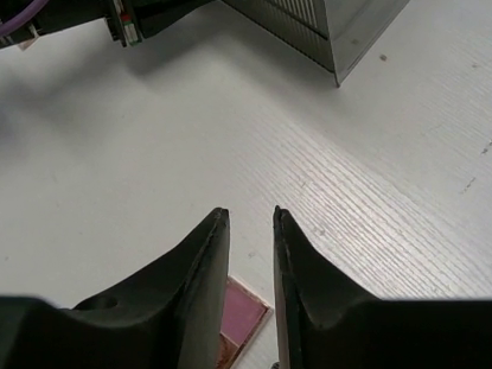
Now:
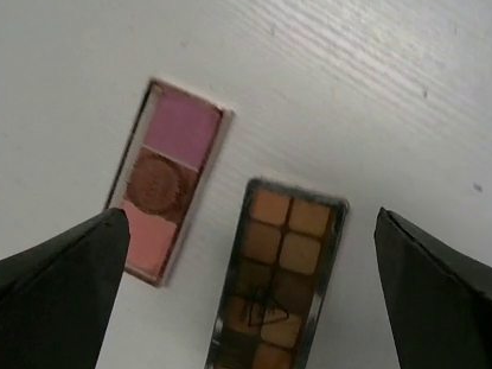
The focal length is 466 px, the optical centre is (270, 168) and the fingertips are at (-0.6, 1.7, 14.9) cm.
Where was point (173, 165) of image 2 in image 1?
[223, 339]
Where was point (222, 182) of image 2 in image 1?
[253, 360]
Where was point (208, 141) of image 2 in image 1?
[252, 327]
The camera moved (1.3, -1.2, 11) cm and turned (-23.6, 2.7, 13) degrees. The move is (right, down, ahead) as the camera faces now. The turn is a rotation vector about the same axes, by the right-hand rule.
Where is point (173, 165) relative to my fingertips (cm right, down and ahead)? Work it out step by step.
Same point in image 1: (223, 339)
Lens distortion: small
With the camera's turn undone = (223, 339) rotated by (23.6, -2.7, -13) degrees = (221, 150)
Disparity in x = 221 - 173 = 48 px
Pixels from centre = 221 - 270 = -49 px
Depth = (focal length * move right - pixels from centre * move ahead) / disparity = (466 * 1.3 - (-49) * 11) / 48 = (605.8 - (-539)) / 48 = 1144.8 / 48 = 23.8 cm
Right of the camera = (x - centre x) * depth / focal length = (173 - 270) * 23.8 / 466 = -5.0 cm
Down from the camera = (y - centre y) * depth / focal length = (165 - 168) * 23.8 / 466 = -0.2 cm
Offset = (right, down, depth) - fingertips = (-5.0, -0.2, 23.8) - (-0.6, 1.7, 14.9) = (-4.4, -1.9, 8.9) cm
Between the fingers? no
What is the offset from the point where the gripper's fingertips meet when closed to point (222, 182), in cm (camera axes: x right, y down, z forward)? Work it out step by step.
Same point in image 1: (253, 360)
Lens distortion: small, but the shift is too small to rely on once the turn is undone
Depth by eye ≈ 24.7 cm
Right of the camera = (x - centre x) * depth / focal length = (222 - 270) * 24.7 / 466 = -2.5 cm
Down from the camera = (y - centre y) * depth / focal length = (182 - 168) * 24.7 / 466 = 0.7 cm
Offset = (right, down, depth) - fingertips = (-2.5, 0.7, 24.7) - (-0.6, 1.7, 14.9) = (-1.9, -1.0, 9.8) cm
Between the fingers? no
